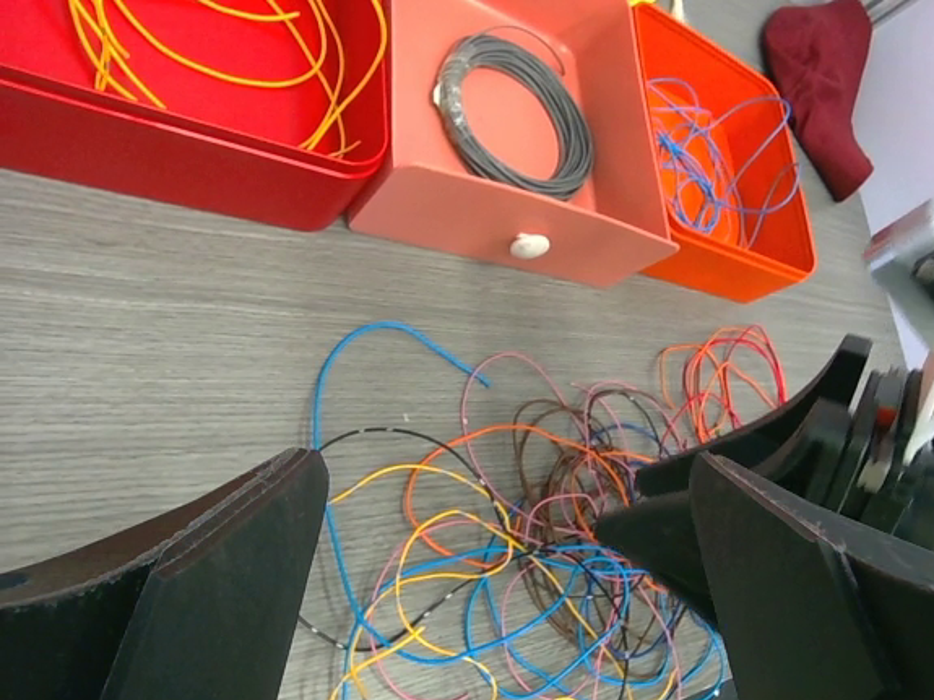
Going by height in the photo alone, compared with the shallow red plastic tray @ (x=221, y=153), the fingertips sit lower.
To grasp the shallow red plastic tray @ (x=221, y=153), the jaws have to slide left.
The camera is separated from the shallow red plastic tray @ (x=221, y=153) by 245 mm.
